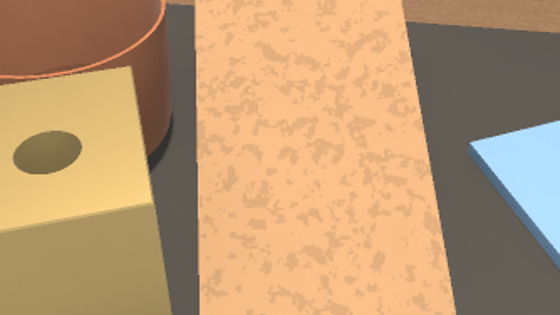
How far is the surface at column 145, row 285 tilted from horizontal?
90 deg
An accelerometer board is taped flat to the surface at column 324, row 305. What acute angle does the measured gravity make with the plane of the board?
66 deg
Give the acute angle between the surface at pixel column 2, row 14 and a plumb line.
2 deg
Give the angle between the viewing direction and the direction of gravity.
49 deg
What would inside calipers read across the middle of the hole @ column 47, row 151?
1.8 cm
